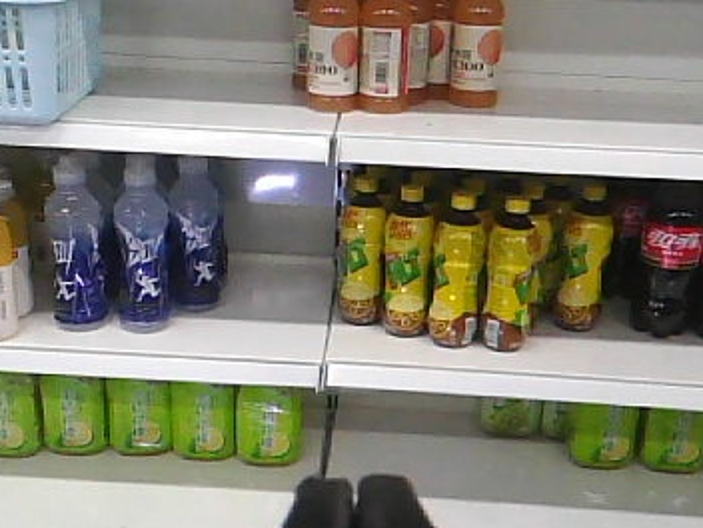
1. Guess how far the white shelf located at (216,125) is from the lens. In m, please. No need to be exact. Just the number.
1.0
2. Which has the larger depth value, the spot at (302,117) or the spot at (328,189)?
spot at (328,189)
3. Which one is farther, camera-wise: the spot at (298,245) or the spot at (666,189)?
spot at (298,245)
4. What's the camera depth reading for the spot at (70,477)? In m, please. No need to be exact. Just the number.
1.4
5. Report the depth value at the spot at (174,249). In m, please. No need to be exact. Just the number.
1.3
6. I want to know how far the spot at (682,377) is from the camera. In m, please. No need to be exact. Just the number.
1.1
